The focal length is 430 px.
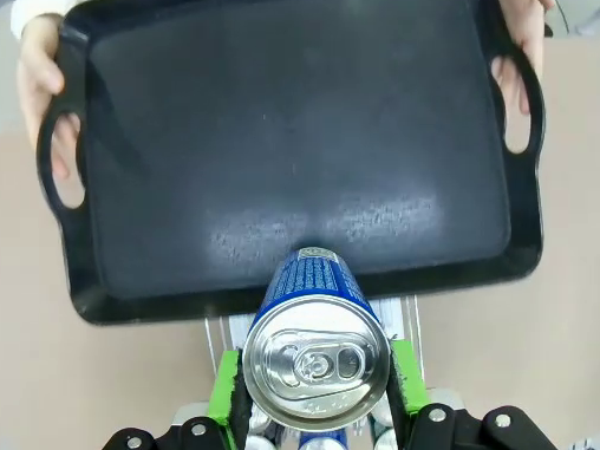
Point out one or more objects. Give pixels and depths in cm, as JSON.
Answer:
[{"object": "tray", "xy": [286, 141], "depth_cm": 33.8}]

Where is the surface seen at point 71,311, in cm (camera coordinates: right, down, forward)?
(-32.4, 11.9, 54.0)

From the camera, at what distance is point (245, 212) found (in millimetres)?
341

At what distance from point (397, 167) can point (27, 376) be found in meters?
0.612

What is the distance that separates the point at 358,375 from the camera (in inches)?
5.10

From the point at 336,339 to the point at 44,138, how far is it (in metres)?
0.306

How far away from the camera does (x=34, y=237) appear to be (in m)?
0.545

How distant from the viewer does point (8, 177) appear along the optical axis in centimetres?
55.0

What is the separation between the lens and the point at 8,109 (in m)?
1.461

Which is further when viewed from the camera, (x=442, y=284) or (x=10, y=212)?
(x=10, y=212)

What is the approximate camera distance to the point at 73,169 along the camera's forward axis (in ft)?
1.115

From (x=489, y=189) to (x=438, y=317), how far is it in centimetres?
23.3

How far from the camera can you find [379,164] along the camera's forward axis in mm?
334

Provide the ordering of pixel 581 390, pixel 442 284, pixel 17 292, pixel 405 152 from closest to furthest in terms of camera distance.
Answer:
1. pixel 442 284
2. pixel 405 152
3. pixel 581 390
4. pixel 17 292

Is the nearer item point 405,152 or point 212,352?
point 405,152

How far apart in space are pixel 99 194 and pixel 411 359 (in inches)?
12.31

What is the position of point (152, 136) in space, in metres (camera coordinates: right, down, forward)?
(-0.124, -0.076, 0.344)

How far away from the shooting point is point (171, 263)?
1.137 ft
